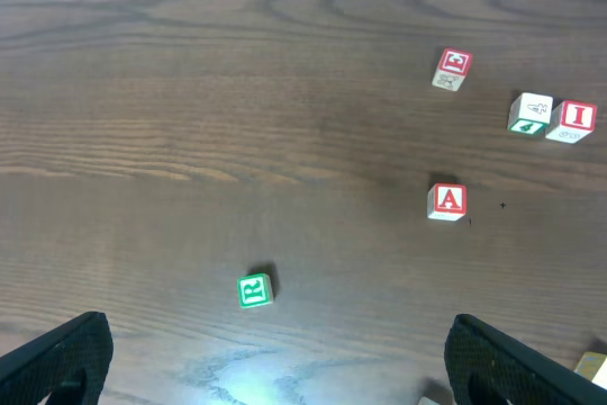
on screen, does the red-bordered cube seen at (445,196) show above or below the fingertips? In the image, the red-bordered cube seen at (445,196) is above the fingertips.
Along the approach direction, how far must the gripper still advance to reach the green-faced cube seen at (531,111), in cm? It's 30.5 cm.
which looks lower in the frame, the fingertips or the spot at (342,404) The spot at (342,404) is lower in the frame.
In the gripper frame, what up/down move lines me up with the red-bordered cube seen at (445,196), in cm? It's 8.2 cm down.
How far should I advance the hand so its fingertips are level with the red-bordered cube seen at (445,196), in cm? 25.9 cm forward.
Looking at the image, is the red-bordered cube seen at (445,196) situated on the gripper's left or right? Right.
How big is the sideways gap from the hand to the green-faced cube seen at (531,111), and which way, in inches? Best guess: 10.4 in right.
